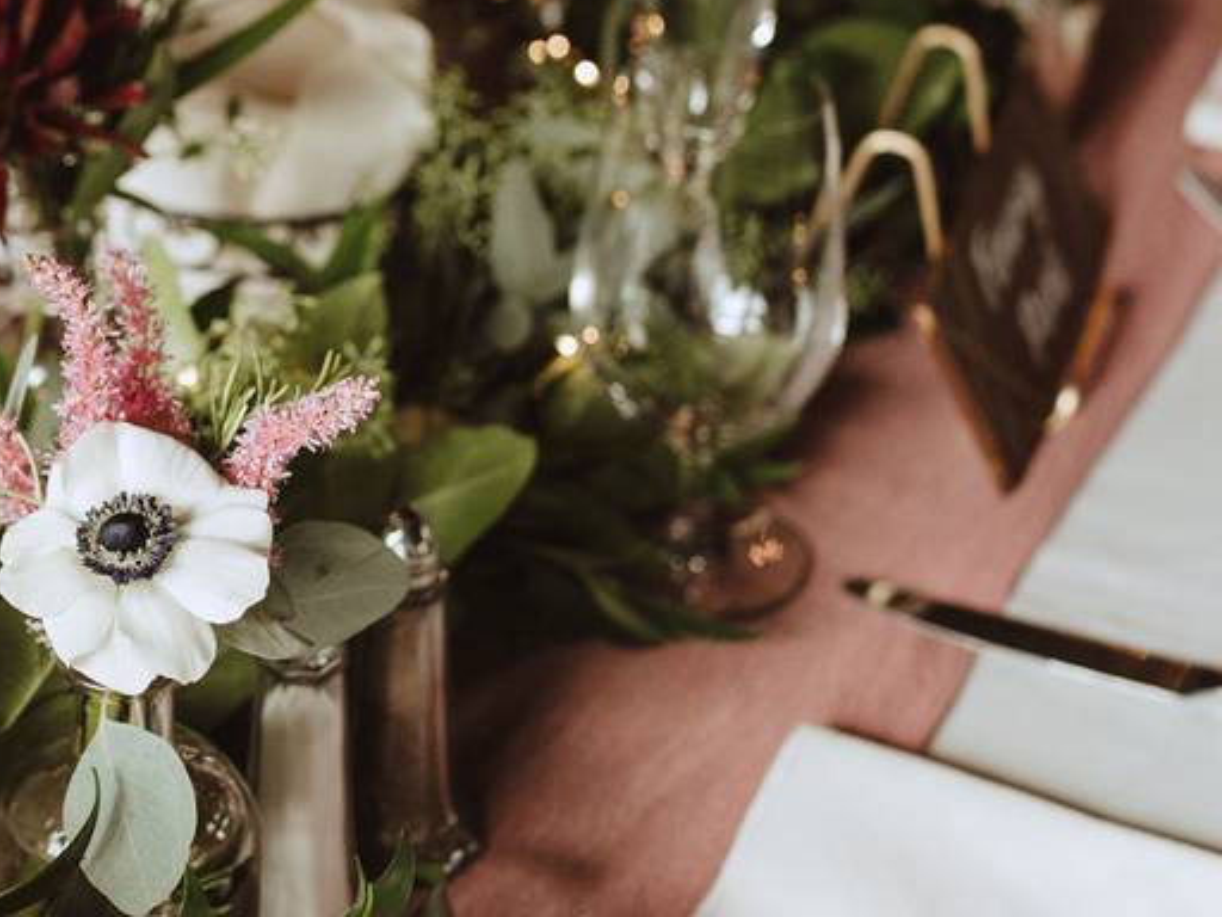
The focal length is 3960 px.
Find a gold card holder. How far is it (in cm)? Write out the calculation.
Position in the image: (1006, 261)
Opposite edges: (953, 27), (1020, 481)
Apparent size = √((1020 − 953)² + (481 − 27)²) = 459 px
Actual size ≈ 16.4 cm
Distance from the camera = focal length × actual size / apparent size = 3960 × 16.4 / 459 = 141.5 cm
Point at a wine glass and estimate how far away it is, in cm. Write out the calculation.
Position in the image: (719, 316)
Opposite edges: (724, 617), (753, 111)
Apparent size = √((753 − 724)² + (617 − 111)²) = 507 px
Actual size ≈ 16.4 cm
Distance from the camera = focal length × actual size / apparent size = 3960 × 16.4 / 507 = 128.1 cm
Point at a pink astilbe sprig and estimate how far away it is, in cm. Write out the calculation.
Position in the image: (108, 352)
Opposite edges: (56, 259), (144, 428)
Apparent size = √((144 − 56)² + (428 − 259)²) = 191 px
Actual size ≈ 5.0 cm
Distance from the camera = focal length × actual size / apparent size = 3960 × 5.0 / 191 = 103.7 cm
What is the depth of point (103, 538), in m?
1.017
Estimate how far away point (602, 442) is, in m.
1.302
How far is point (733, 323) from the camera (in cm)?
128.0
